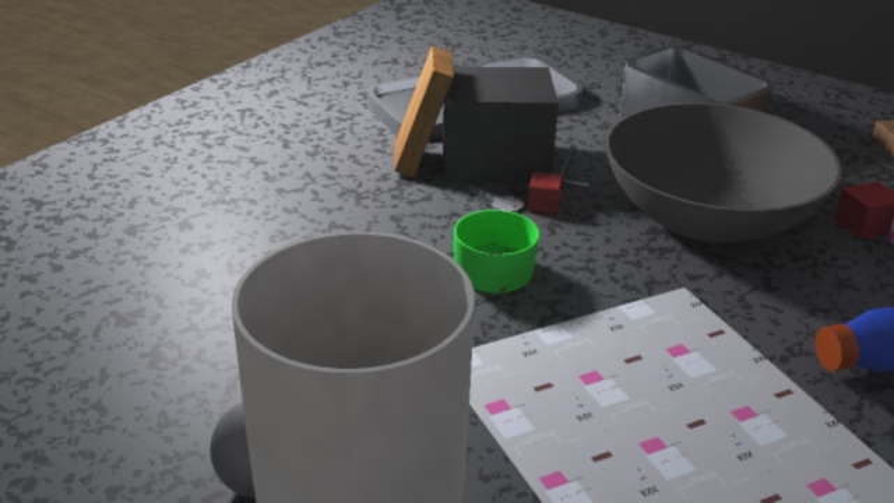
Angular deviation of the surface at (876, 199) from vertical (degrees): 88
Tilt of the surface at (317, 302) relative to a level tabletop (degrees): 90
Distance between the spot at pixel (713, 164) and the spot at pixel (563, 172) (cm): 13.3
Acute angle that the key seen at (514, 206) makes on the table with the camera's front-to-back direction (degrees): 46
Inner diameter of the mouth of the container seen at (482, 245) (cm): 6.2
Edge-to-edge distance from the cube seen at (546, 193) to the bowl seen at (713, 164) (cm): 4.4
